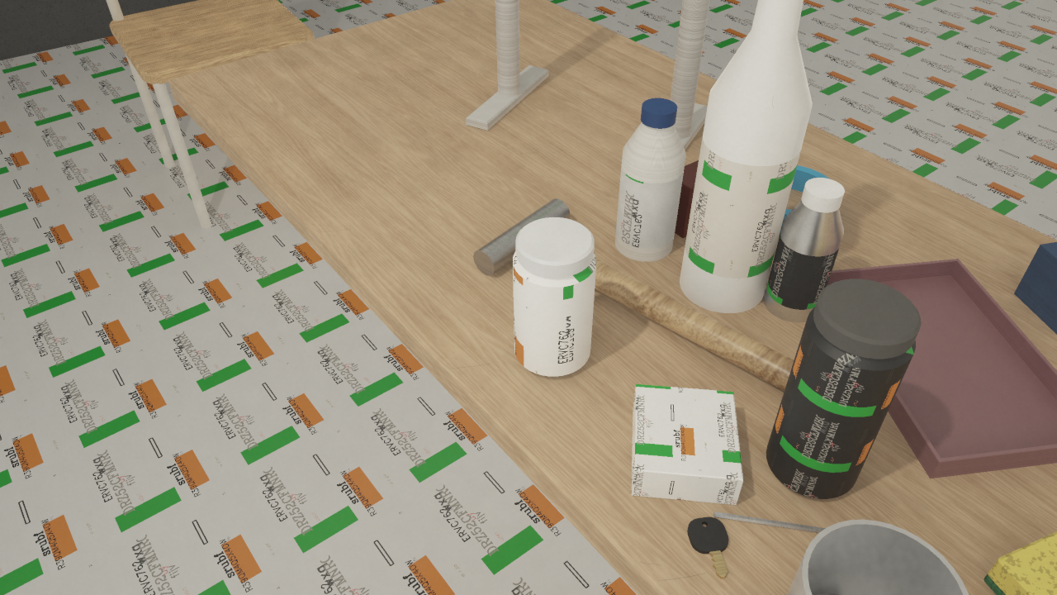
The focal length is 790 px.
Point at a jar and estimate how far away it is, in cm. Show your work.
Position in the image: (841, 386)
Edge pixels: (792, 366), (887, 409)
Span in pixels = √((887 − 792)² + (409 − 366)²) = 104 px
Physical span ≈ 6.1 cm
Depth = focal length × physical span ÷ span in pixels = 790 × 6.1 ÷ 104 = 46.3 cm
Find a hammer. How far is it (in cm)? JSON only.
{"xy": [652, 306], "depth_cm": 66.9}
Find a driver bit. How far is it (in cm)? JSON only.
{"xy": [768, 522], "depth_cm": 53.1}
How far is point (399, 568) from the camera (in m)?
1.418
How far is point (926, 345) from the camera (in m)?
0.657
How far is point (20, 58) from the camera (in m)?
3.023
